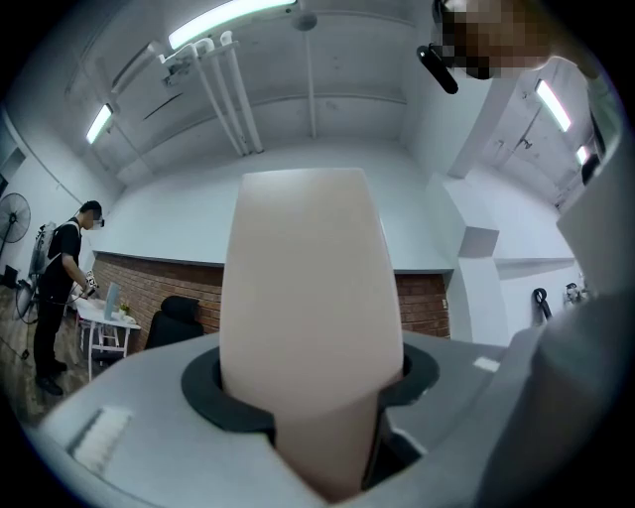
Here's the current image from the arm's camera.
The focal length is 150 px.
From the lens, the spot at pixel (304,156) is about 1414 mm away.
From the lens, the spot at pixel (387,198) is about 1090 mm away.
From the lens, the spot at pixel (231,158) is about 1539 mm away.
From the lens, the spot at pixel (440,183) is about 889 mm away.
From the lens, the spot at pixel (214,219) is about 1099 mm away.
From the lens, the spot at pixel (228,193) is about 1226 mm away.
